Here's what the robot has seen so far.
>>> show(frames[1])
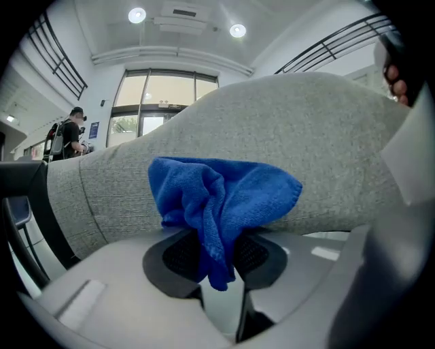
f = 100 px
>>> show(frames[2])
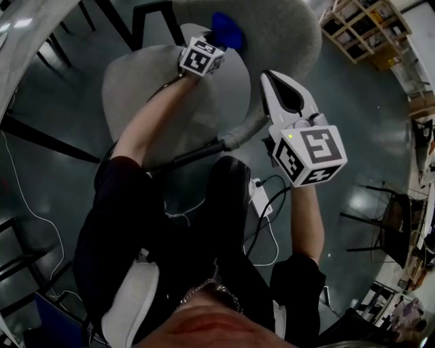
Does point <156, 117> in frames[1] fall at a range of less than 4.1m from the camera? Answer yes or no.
Yes.
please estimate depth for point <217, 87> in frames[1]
3.35m.
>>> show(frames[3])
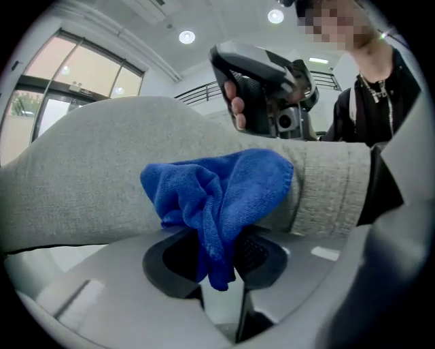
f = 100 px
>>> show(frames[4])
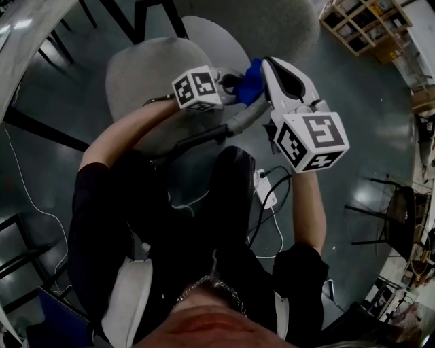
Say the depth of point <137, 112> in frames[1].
2.29m.
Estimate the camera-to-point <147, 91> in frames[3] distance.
2.59m.
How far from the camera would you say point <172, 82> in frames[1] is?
2.71m.
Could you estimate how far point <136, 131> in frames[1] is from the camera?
2.31m.
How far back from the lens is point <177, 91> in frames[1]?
2.78m.
